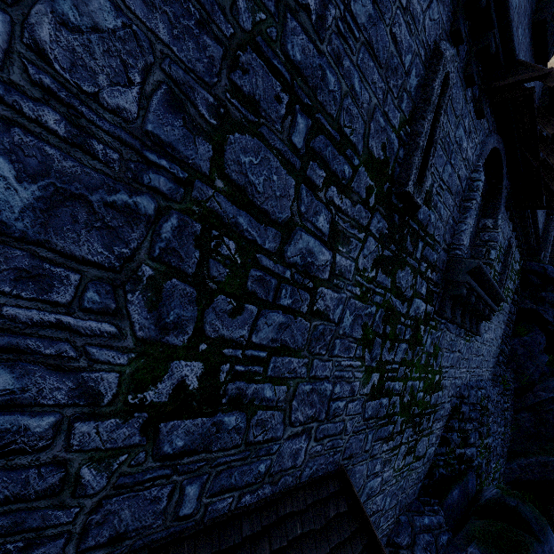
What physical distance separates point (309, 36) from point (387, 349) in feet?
14.7

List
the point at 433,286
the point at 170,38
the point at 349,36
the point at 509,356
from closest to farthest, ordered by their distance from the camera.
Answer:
1. the point at 170,38
2. the point at 349,36
3. the point at 433,286
4. the point at 509,356

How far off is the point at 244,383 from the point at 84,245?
185 centimetres

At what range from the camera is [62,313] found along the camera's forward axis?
67.9 inches

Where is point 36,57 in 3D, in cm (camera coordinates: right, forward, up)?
(-125, 148, 114)

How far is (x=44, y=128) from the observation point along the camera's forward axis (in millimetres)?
1537

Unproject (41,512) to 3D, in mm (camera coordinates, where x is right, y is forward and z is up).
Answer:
(-1484, 1816, -1486)

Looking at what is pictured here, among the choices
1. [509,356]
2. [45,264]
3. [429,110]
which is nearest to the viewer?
[45,264]

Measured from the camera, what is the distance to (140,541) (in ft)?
7.58

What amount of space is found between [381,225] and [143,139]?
329 centimetres

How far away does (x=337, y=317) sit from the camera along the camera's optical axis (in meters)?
3.73

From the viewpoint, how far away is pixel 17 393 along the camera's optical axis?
5.38 ft

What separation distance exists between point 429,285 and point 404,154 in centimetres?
281

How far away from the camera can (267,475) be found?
10.7 feet

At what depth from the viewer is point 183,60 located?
6.43 ft

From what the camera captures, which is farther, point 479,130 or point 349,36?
point 479,130

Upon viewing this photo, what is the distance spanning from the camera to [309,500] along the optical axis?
373 centimetres

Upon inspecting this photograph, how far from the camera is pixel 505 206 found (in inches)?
372

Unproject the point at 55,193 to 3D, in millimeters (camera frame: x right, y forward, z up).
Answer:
(-1251, 1613, 473)

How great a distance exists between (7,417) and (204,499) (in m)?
1.87

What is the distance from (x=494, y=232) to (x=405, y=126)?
264 inches

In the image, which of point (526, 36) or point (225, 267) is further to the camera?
point (526, 36)

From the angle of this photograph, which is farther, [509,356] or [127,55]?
[509,356]
